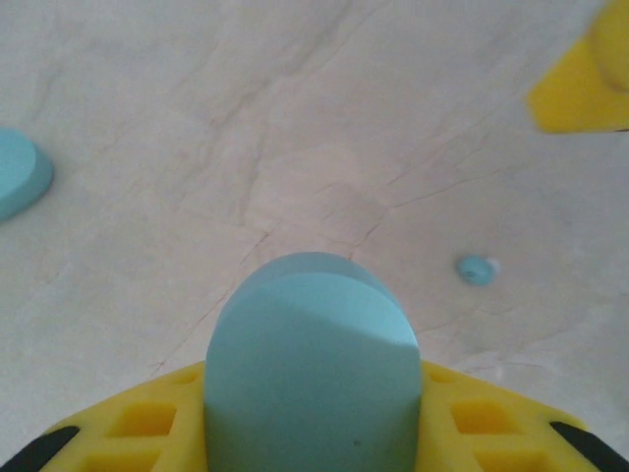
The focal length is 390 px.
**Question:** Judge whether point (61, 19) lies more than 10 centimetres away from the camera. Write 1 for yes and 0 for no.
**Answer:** 1

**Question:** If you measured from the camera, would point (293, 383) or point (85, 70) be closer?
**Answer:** Point (293, 383).

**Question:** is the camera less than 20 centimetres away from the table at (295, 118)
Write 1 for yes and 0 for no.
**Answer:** 0

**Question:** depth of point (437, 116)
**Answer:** 28.0 centimetres.

